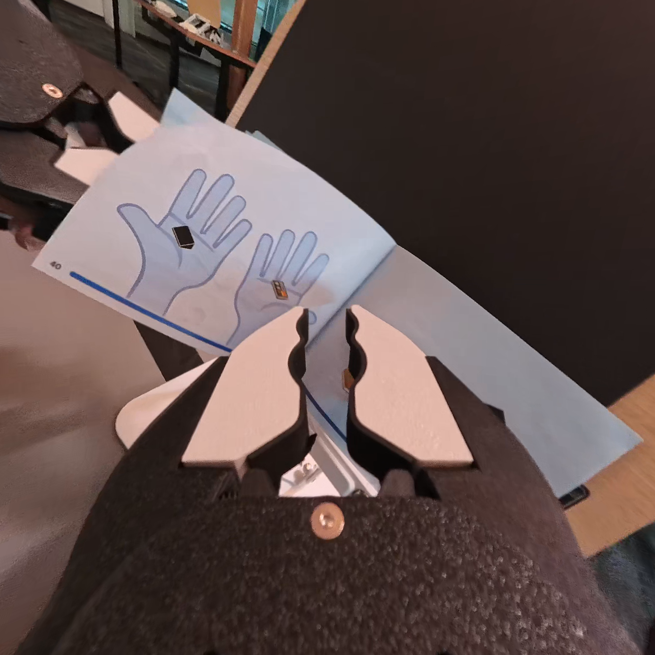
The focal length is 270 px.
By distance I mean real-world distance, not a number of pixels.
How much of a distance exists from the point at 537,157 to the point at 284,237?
0.127 metres

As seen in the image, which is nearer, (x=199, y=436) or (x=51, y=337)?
(x=199, y=436)

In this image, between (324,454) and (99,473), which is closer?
(324,454)

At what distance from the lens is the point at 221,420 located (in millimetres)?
72

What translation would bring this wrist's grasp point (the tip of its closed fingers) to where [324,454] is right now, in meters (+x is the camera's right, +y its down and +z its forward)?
(-0.001, 0.078, 0.006)

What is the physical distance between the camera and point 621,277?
112 millimetres

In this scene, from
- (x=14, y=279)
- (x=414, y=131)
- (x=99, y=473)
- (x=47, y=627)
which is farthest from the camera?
(x=14, y=279)

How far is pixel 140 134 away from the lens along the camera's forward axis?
14.8 cm

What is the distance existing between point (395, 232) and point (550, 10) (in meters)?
0.119

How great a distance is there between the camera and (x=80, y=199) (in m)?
0.116

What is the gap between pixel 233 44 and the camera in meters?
3.318

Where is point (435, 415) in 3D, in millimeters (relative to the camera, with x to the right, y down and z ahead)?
(29, 24, 74)

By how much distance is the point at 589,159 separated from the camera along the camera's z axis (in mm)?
119

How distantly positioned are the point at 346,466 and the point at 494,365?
9.1 centimetres

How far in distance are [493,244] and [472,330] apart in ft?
0.140

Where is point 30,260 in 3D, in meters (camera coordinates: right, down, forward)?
(-0.385, -0.087, 0.356)

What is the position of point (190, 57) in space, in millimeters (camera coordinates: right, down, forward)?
(-2395, -4715, 4793)

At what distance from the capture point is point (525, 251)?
127 millimetres

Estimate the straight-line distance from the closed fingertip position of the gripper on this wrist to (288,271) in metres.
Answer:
0.035

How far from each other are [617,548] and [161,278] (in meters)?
2.248

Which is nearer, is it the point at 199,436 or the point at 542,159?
the point at 199,436

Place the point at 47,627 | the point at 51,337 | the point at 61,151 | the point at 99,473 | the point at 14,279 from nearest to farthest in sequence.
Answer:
the point at 47,627, the point at 61,151, the point at 99,473, the point at 51,337, the point at 14,279

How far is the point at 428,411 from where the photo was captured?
75 millimetres

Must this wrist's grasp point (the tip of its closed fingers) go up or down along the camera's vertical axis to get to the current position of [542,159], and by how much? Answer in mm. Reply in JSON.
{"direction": "up", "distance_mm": 69}

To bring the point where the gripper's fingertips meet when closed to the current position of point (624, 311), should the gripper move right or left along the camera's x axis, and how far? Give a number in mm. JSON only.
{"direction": "right", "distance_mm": 120}

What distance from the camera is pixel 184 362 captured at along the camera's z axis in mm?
345

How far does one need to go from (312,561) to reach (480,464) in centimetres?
4.2
